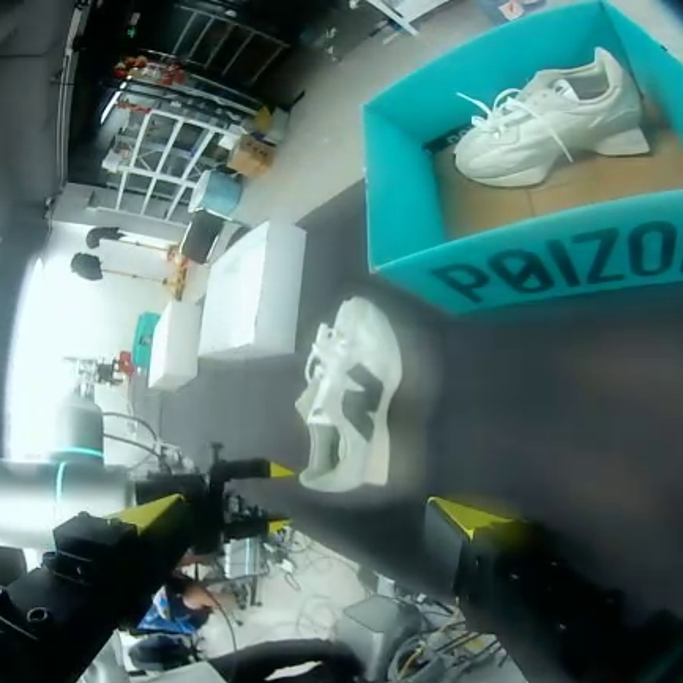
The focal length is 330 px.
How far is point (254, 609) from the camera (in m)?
2.244
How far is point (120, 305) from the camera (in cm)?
402.3
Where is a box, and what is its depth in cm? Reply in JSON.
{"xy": [251, 158], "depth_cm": 269.0}
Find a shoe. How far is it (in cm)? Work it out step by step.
Location: (354, 366)
Edges: (335, 491), (360, 298)
Size in the image = sqrt((360 - 335)^2 + (491 - 298)^2) = 195 px
Actual size: about 28.4 cm
Distance = focal length * actual size / size in the image = 330 * 28.4 / 195 = 48.1 cm
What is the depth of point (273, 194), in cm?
270.4
